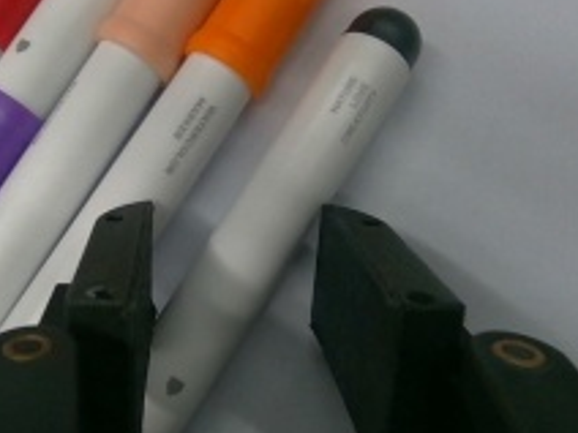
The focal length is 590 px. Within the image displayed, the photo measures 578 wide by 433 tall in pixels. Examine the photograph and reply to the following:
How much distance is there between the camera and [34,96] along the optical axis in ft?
0.35

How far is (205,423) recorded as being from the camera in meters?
0.11

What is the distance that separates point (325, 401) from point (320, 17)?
0.254 feet

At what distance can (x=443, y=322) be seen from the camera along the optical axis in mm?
72

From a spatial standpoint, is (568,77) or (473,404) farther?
(568,77)

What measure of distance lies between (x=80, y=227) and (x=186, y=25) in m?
0.04

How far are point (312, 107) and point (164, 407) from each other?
0.199 feet

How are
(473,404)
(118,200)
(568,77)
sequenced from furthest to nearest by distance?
1. (568,77)
2. (118,200)
3. (473,404)

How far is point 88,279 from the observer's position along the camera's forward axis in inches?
2.75

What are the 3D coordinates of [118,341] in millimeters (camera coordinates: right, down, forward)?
(-20, 15, 66)

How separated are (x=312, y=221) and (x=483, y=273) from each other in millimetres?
33

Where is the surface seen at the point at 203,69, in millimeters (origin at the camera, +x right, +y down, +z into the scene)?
(-16, -28, 110)

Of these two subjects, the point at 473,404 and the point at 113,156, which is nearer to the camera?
the point at 473,404

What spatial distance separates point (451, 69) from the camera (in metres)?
0.13

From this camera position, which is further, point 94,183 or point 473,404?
point 94,183

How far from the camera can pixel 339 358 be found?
0.289ft

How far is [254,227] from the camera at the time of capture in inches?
4.28

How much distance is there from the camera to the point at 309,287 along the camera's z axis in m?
0.12

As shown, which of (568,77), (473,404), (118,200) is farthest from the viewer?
(568,77)

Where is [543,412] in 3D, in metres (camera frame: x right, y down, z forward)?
(0.024, 0.019, 0.062)

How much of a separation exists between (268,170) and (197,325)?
0.03 metres

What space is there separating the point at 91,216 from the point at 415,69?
7.1 centimetres

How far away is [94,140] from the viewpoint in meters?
0.11
